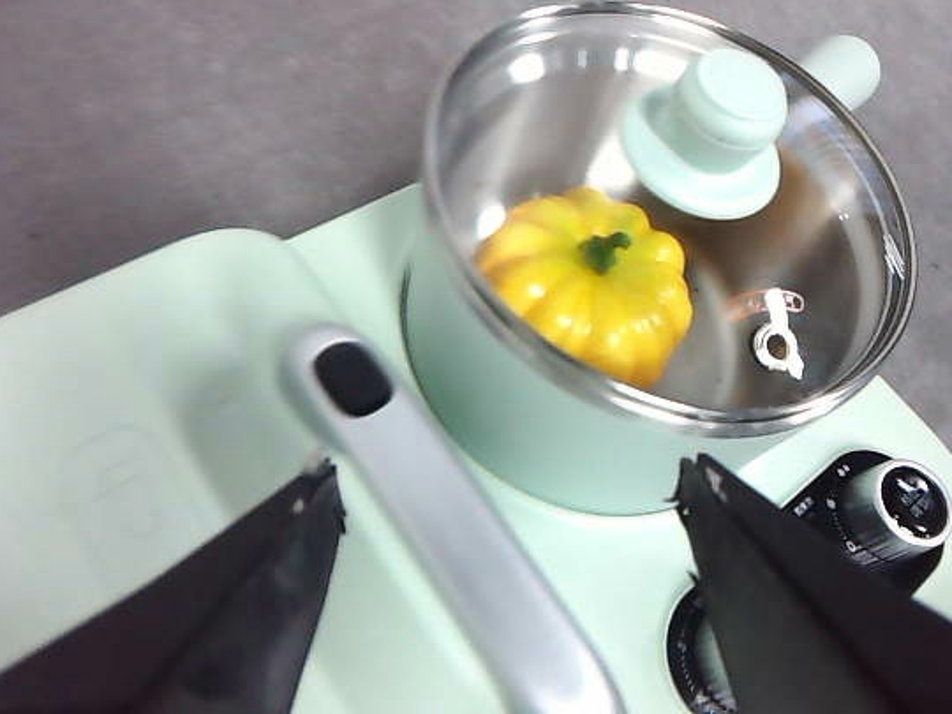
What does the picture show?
A robot gripper is over a mint-green cooking appliance holding a pot with a glass lid, through which a yellow pumpkin-shaped item can be seen.
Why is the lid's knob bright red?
The lid's knob is not red; it is mint green.
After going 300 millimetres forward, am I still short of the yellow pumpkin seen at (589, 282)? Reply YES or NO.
NO
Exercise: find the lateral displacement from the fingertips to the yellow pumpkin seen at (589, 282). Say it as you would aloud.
right by twenty-four millimetres
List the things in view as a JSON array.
["pot", "glass lid", "yellow pumpkin", "mint-green cooking appliance", "silver handle", "control knobs", "gripper fingers", "grey surface"]
